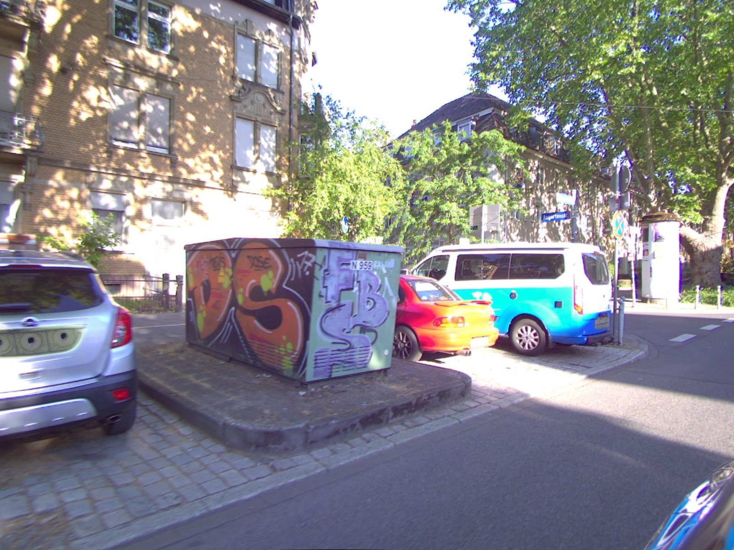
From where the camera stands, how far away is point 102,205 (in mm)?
14829

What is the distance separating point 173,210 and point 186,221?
595 mm

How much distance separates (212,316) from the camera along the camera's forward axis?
20.8ft

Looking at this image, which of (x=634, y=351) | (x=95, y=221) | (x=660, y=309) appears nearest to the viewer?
(x=634, y=351)

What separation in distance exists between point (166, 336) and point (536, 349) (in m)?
7.09

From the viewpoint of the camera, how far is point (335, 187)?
1685 cm

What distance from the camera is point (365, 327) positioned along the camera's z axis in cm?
527

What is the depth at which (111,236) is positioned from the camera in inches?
512

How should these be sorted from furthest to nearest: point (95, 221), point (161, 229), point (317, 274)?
point (161, 229) > point (95, 221) > point (317, 274)

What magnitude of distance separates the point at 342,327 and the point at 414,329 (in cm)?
250

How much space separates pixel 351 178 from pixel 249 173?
14.8 feet

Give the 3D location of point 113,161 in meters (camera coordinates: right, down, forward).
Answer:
(-8.63, -3.74, 14.92)

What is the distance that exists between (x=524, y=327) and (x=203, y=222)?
42.1ft

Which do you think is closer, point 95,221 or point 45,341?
point 45,341

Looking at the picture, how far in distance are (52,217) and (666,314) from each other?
66.9 ft

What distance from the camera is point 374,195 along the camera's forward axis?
636 inches

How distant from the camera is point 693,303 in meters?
21.2

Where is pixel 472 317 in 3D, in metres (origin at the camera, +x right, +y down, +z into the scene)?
(1.64, 0.65, 7.29)

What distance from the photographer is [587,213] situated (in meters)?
42.6

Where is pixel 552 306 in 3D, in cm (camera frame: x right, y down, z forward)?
(332, 55, 849)

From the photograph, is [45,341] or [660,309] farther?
[660,309]

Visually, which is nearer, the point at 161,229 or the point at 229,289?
the point at 229,289

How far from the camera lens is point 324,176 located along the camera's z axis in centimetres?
1696
